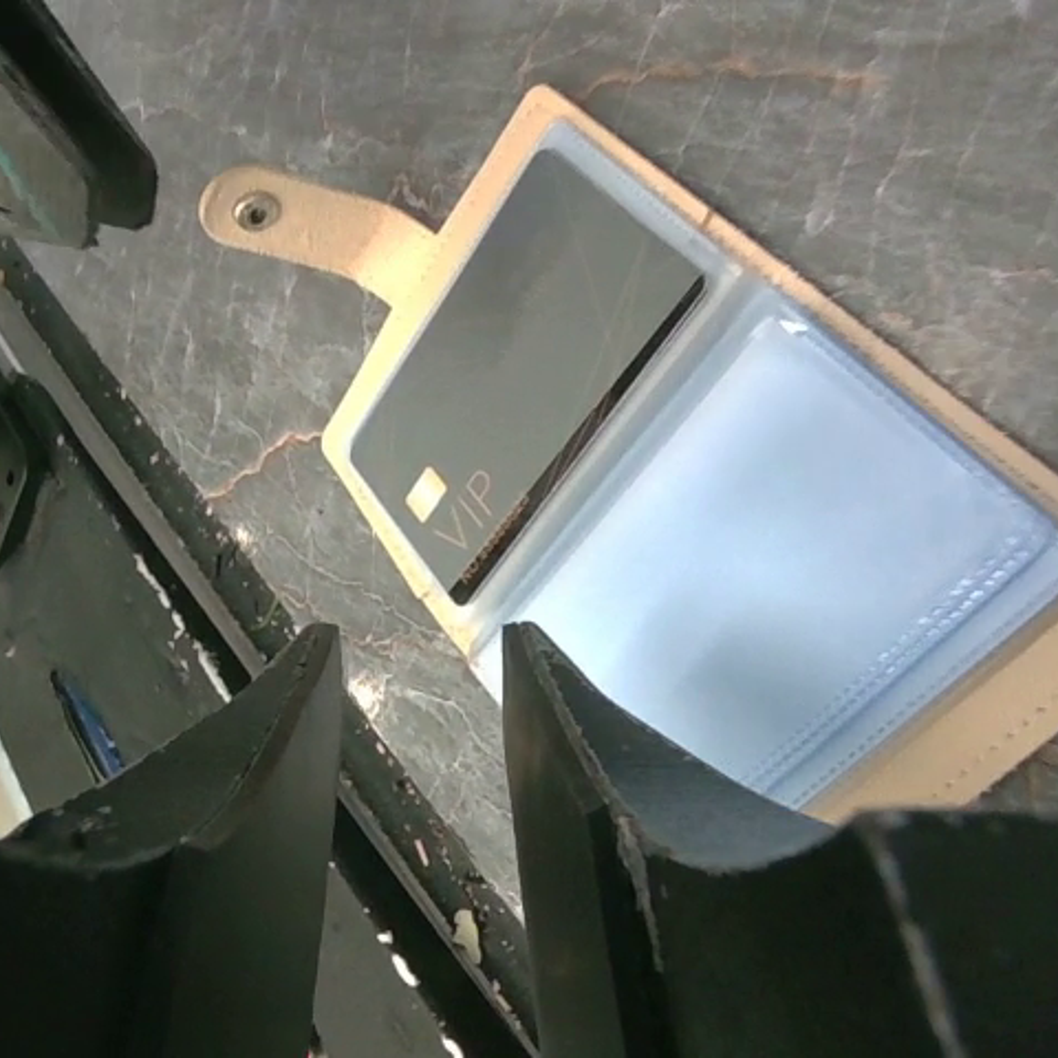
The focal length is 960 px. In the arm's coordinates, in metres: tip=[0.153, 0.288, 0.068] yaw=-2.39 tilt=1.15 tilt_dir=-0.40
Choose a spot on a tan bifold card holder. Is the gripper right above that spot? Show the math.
Tan bifold card holder: at (664, 472)
Where the gripper would land: (594, 639)
Error right in the image ≈ 0.017 m
Error up in the image ≈ 0.031 m
Image right, in the arm's axes = (cos(yaw), sin(yaw)) = (cos(-2.39), sin(-2.39)) = (-0.731, -0.683)
Image up, in the arm's axes = (-sin(yaw), cos(yaw)) = (0.683, -0.731)
Move = error right · image right + error up · image up = 0.017 · (-0.731, -0.683) + 0.031 · (0.683, -0.731) = (0.009, -0.034) m
Goal = tip + move = (0.153, 0.288) + (0.009, -0.034) = (0.162, 0.254) m
Length of the move = √(0.009² + (-0.034)²) = 0.035 m
Lined up (within 0.02 m)? 0.035 ≥ 0.02, so no
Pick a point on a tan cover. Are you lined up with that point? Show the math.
Tan cover: at (340, 232)
Where the gripper would land: (594, 639)
Error right in the image ≈ -0.060 m
Error up in the image ≈ 0.096 m
Image right, in the arm's axes = (cos(yaw), sin(yaw)) = (cos(-2.39), sin(-2.39)) = (-0.731, -0.683)
Image up, in the arm's axes = (-sin(yaw), cos(yaw)) = (0.683, -0.731)
Move = error right · image right + error up · image up = -0.060 · (-0.731, -0.683) + 0.096 · (0.683, -0.731) = (0.109, -0.029) m
Goal = tip + move = (0.153, 0.288) + (0.109, -0.029) = (0.262, 0.259) m
Length of the move = √(0.109² + (-0.029)²) = 0.113 m
Lined up (within 0.02 m)? 0.113 ≥ 0.02, so no
